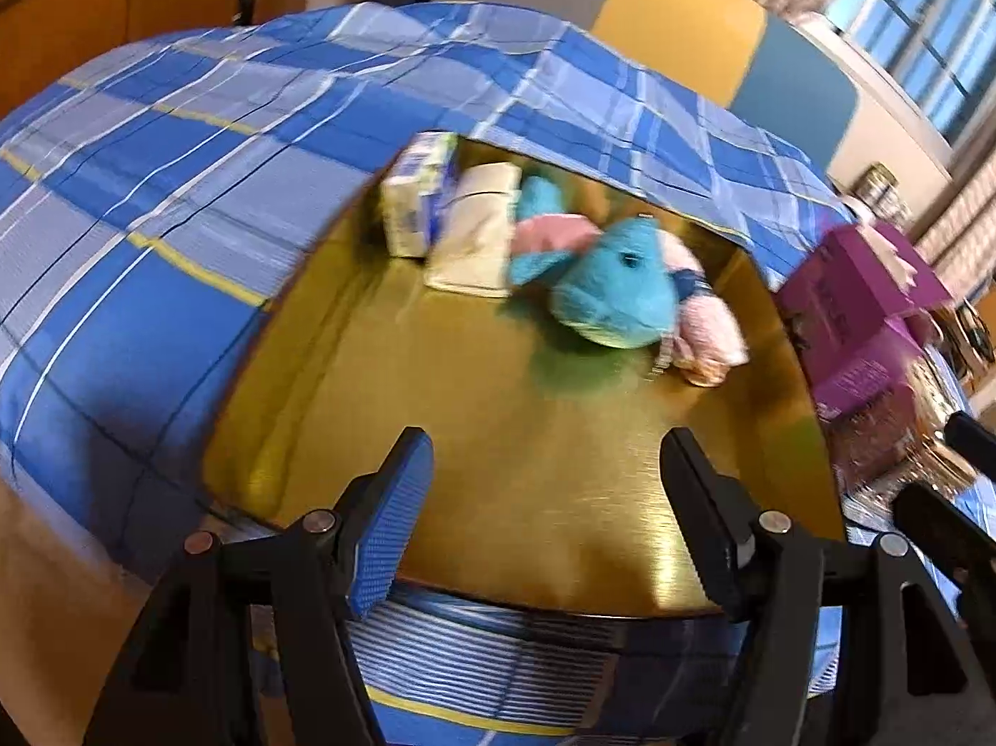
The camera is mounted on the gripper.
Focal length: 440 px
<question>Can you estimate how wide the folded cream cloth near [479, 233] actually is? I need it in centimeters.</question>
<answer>4.4 centimeters</answer>
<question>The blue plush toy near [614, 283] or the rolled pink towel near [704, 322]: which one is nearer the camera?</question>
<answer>the blue plush toy</answer>
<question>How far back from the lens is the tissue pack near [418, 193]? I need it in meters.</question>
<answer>0.227 meters</answer>
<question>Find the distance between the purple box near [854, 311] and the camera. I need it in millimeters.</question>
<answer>221 millimeters</answer>
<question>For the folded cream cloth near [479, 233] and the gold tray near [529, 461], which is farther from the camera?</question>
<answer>the folded cream cloth</answer>
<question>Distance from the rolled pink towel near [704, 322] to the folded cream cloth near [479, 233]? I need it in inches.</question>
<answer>5.8 inches</answer>
